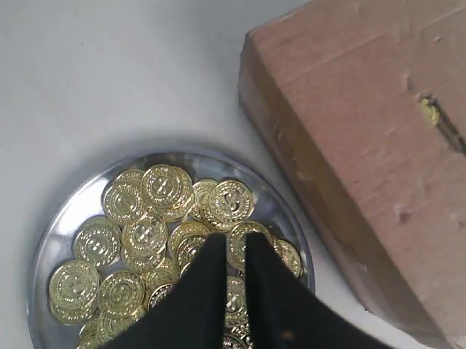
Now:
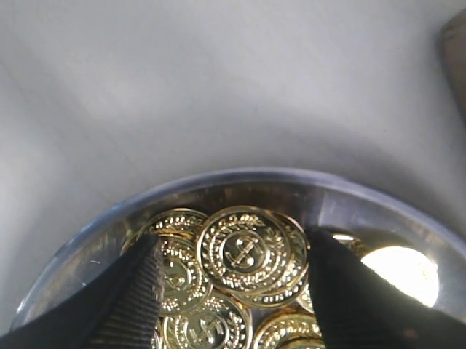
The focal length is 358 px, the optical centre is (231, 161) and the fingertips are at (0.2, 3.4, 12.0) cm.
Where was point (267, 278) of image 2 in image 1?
[173, 198]
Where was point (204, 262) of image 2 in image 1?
[143, 191]
